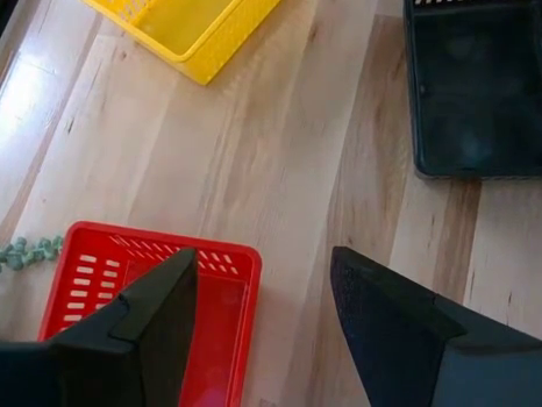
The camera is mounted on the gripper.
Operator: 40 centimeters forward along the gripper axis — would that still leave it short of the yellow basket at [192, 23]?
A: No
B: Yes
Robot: A
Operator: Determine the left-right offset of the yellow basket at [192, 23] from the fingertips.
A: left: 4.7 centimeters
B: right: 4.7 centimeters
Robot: A
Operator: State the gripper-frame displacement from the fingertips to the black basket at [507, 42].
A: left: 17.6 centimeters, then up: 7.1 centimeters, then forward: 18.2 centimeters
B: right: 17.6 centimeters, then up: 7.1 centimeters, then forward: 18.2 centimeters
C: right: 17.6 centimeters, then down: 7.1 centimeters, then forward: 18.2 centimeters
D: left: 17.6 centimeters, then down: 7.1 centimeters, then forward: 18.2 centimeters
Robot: B
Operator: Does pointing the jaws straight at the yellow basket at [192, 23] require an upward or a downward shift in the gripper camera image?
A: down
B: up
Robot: B
